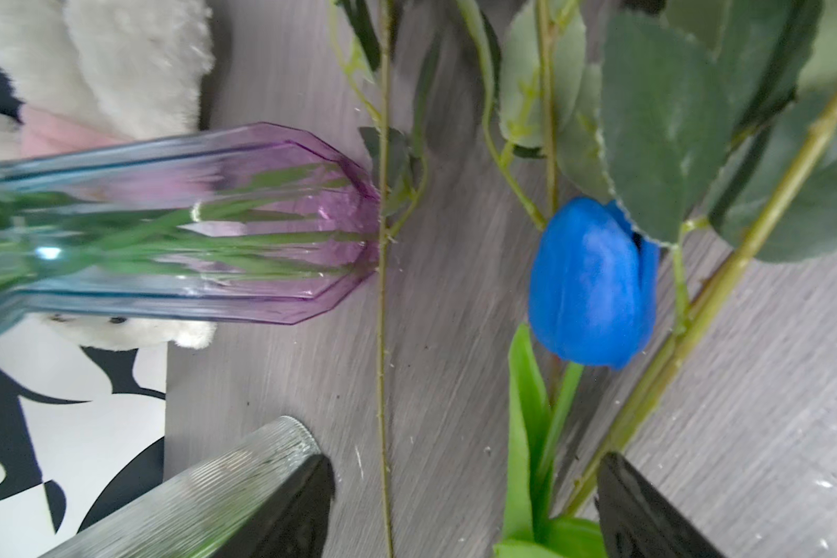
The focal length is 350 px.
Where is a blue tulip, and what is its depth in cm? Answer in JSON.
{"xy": [594, 285], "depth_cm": 8.6}
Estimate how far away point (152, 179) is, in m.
0.127
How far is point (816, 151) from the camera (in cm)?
6.5
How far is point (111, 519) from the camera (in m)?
0.214
